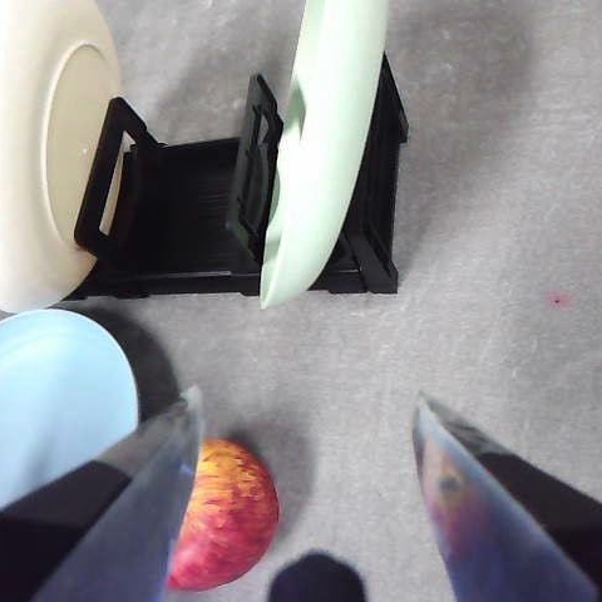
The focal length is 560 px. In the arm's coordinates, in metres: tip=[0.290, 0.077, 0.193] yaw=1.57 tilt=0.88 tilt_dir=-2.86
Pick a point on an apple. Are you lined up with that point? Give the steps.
Apple: pixel (221, 514)
Going straight down, the gripper lands at: (420, 502)
Offset right in the picture ≈ -0.082 m
Offset up in the picture ≈ -0.009 m
Picture right, in the arm's axes = (cos(yaw), sin(yaw)) = (cos(1.57), sin(1.57)) = (0.001, 1.000)
Picture up, in the arm's axes = (-sin(yaw), cos(yaw)) = (-1.000, 0.001)
Move = offset right × picture right + offset up × picture up = -0.082 × (0.001, 1.000) + (-0.009) × (-1.000, 0.001) = (0.009, -0.082) m
New position = tip + move = (0.290, 0.077) + (0.009, -0.082) = (0.299, -0.005) m
Distance to move = √(0.009² + (-0.082)²) = 0.082 m
Lined up (within 0.02 m)? 0.082 ≥ 0.02, so no
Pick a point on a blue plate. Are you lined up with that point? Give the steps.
Blue plate: pixel (18, 406)
Going straight down, the gripper lands at: (420, 502)
Offset right in the picture ≈ -0.276 m
Offset up in the picture ≈ 0.073 m
Picture right, in the arm's axes = (cos(yaw), sin(yaw)) = (cos(1.57), sin(1.57)) = (0.001, 1.000)
Picture up, in the arm's axes = (-sin(yaw), cos(yaw)) = (-1.000, 0.001)
Move = offset right × picture right + offset up × picture up = -0.276 × (0.001, 1.000) + 0.073 × (-1.000, 0.001) = (-0.073, -0.276) m
New position = tip + move = (0.290, 0.077) + (-0.073, -0.276) = (0.217, -0.199) m
Distance to move = √((-0.073)² + (-0.276)²) = 0.285 m
Lined up (within 0.02 m)? 0.285 ≥ 0.02, so no
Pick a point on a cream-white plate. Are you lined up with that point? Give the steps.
Cream-white plate: pixel (18, 143)
Going straight down, the gripper lands at: (420, 502)
Offset right in the picture ≈ -0.147 m
Offset up in the picture ≈ 0.141 m
Picture right, in the arm's axes = (cos(yaw), sin(yaw)) = (cos(1.57), sin(1.57)) = (0.001, 1.000)
Picture up, in the arm's axes = (-sin(yaw), cos(yaw)) = (-1.000, 0.001)
Move = offset right × picture right + offset up × picture up = -0.147 × (0.001, 1.000) + 0.141 × (-1.000, 0.001) = (-0.141, -0.147) m
New position = tip + move = (0.290, 0.077) + (-0.141, -0.147) = (0.149, -0.070) m
Distance to move = √((-0.141)² + (-0.147)²) = 0.204 m
Lined up (within 0.02 m)? 0.204 ≥ 0.02, so no
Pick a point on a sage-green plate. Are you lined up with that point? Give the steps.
Sage-green plate: pixel (324, 139)
Going straight down, the gripper lands at: (420, 502)
Offset right in the picture ≈ -0.001 m
Offset up in the picture ≈ 0.100 m
Picture right, in the arm's axes = (cos(yaw), sin(yaw)) = (cos(1.57), sin(1.57)) = (0.001, 1.000)
Picture up, in the arm's axes = (-sin(yaw), cos(yaw)) = (-1.000, 0.001)
Move = offset right × picture right + offset up × picture up = -0.001 × (0.001, 1.000) + 0.100 × (-1.000, 0.001) = (-0.100, -0.001) m
New position = tip + move = (0.290, 0.077) + (-0.100, -0.001) = (0.190, 0.076) m
Distance to move = √((-0.100)² + (-0.001)²) = 0.100 m
Lined up (within 0.02 m)? 0.100 ≥ 0.02, so no
